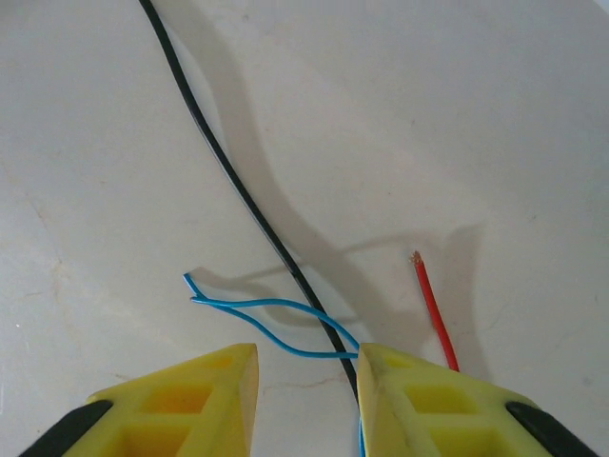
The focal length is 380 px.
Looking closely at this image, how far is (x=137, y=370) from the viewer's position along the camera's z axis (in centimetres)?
13.4

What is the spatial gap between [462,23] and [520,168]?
51 millimetres

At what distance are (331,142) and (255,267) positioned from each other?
1.95 inches

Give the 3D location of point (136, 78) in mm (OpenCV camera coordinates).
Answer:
(-55, -49, 122)

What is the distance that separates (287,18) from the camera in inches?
4.71

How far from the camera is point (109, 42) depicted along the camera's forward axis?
0.395 feet

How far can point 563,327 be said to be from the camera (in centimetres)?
13.2

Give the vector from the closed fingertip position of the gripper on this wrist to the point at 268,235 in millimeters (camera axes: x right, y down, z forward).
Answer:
(-13, -31, 33)

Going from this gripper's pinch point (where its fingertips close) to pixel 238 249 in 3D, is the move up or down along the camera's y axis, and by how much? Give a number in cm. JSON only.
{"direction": "up", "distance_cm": 2.6}

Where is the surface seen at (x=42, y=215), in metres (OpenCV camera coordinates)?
(-0.089, -0.004, 0.127)

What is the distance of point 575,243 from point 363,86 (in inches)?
3.58

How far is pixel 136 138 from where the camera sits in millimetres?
124

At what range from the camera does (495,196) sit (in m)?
0.13

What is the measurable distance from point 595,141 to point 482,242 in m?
0.05

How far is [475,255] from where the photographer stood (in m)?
0.13

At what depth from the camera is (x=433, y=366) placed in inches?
3.09

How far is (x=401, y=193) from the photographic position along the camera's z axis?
0.13 meters

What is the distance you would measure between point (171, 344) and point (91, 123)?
0.264 feet

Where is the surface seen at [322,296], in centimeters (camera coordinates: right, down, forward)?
(0.7, 2.4, 13.0)

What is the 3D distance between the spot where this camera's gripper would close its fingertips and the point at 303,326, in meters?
0.04

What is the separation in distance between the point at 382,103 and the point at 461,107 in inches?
1.03

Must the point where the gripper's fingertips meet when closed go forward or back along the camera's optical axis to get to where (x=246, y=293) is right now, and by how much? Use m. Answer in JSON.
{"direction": "forward", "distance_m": 0.036}
